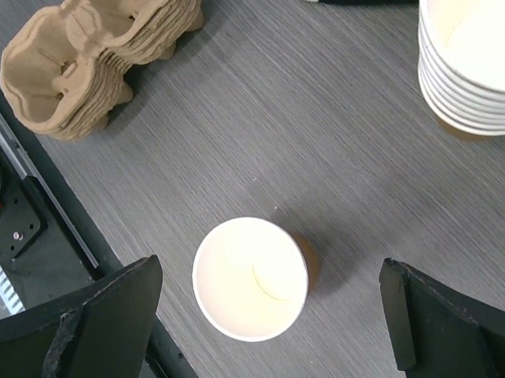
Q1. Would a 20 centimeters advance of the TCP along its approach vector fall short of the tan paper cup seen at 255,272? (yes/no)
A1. No

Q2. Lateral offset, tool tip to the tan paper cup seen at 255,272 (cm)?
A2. Left: 1.9 centimeters

